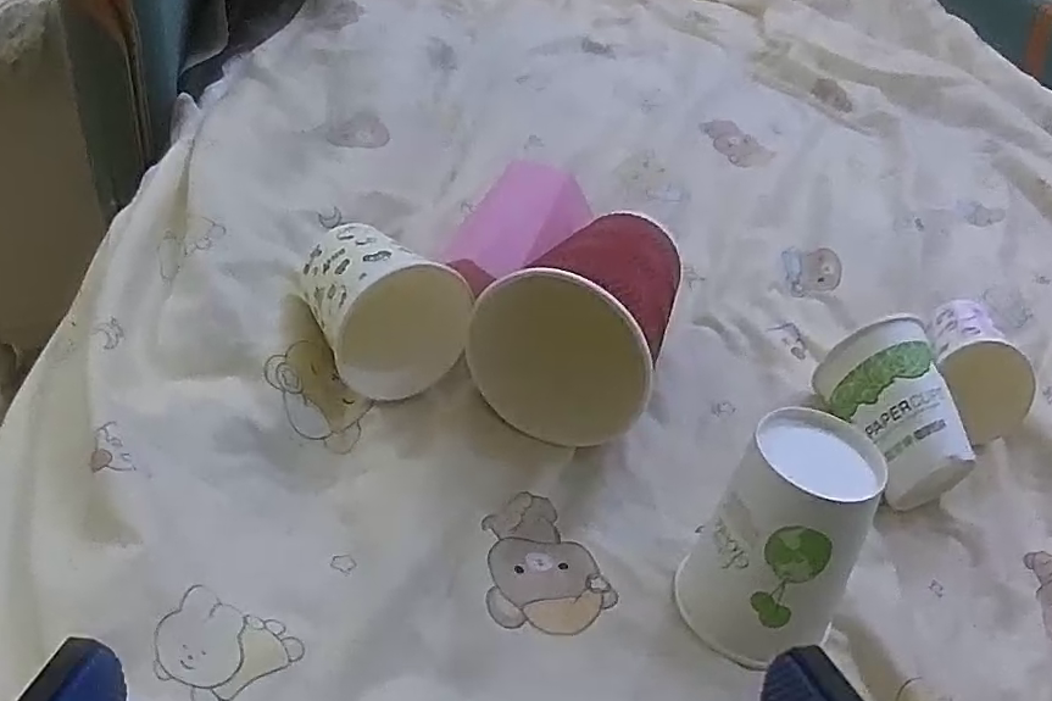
### If paint floods the photo upward from the bottom, does the plain white paper cup near (x=764, y=573) stay clear of it longer than the small spotted white paper cup near (x=391, y=313)?
no

### Suppose a tracker confused the two and placed the small spotted white paper cup near (x=391, y=313) at the plain white paper cup near (x=764, y=573)'s location. In the image, is its error toward the right or left?
right

### If the gripper ignored the item closer to the image's bottom edge, which of the small spotted white paper cup near (x=391, y=313) or the plain white paper cup near (x=764, y=573) would it pick?
the small spotted white paper cup

### If a robot correctly reported which side of the plain white paper cup near (x=764, y=573) the small spotted white paper cup near (x=391, y=313) is on, what did it report, right or left?
left

